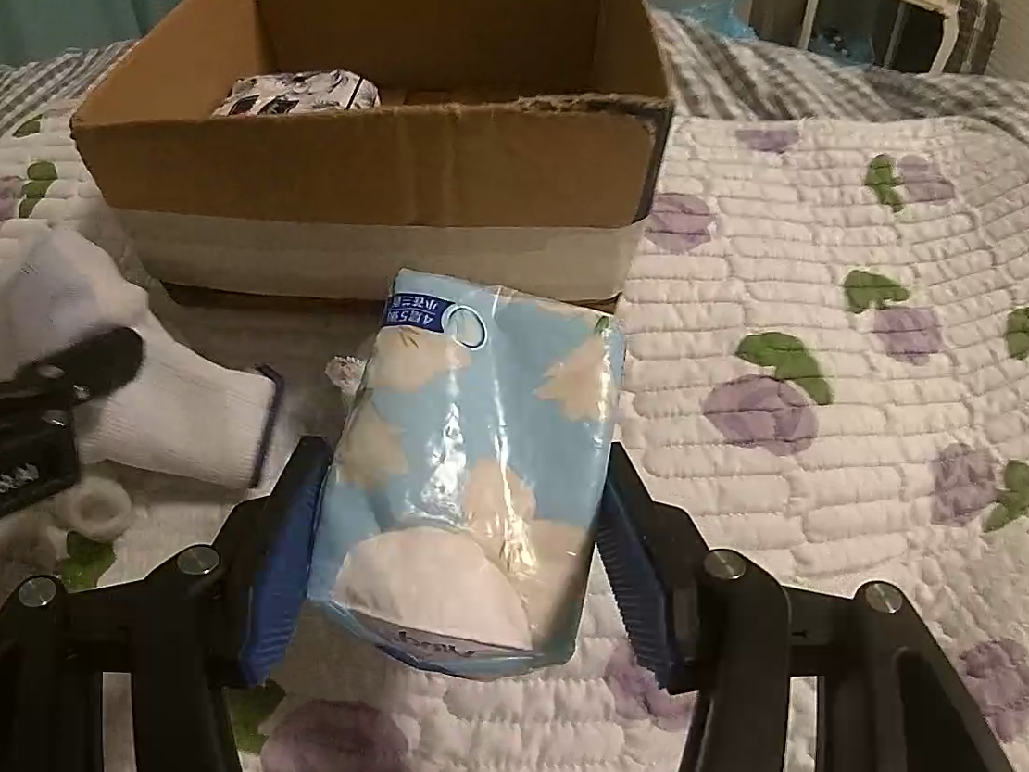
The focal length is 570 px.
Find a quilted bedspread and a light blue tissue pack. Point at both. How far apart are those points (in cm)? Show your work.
Quilted bedspread: at (897, 365), depth ≈ 21.7 cm
Light blue tissue pack: at (464, 482), depth ≈ 9.8 cm
Offset across the image ≈ 21.0 cm
Depth offset = 21.7 − 9.8 = 11.9 cm
Straight-line distance = √(offset across the image² + depth offset²) = √(21.0² + 11.9²) = 24.1 cm
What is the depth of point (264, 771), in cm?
12.2
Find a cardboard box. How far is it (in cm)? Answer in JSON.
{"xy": [506, 156], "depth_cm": 16.8}
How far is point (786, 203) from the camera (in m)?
0.288
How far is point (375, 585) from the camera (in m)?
0.087
